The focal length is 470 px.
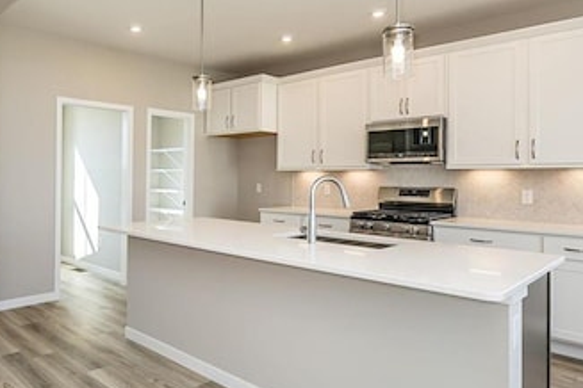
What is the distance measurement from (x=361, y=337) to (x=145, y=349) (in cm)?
181

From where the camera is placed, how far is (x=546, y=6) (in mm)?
4195

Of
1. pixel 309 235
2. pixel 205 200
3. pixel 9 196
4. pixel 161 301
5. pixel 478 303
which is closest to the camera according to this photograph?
pixel 478 303

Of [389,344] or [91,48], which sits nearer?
[389,344]

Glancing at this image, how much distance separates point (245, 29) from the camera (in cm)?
449

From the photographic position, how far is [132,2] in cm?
363

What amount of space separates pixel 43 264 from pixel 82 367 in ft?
6.11

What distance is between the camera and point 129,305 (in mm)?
3535

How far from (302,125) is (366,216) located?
1.37 meters

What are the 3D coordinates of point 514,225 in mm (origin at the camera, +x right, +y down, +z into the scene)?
(1711, 237, 4073)

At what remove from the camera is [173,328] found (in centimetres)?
323

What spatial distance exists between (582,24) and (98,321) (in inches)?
177

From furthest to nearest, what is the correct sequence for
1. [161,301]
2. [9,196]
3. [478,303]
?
[9,196] > [161,301] > [478,303]

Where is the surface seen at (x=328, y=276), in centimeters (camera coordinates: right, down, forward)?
(16, 42, 244)

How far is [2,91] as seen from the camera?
13.1ft

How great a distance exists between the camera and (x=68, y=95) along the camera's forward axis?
14.8 feet

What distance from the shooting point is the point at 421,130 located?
4.44 meters

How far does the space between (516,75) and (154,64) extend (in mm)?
3707

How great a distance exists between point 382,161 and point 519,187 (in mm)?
1145

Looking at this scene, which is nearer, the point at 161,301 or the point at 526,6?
the point at 161,301

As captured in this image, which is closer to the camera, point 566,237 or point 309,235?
point 309,235

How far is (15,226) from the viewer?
4164 mm

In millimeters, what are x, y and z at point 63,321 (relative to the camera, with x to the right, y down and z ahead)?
(-2045, 1132, 3892)
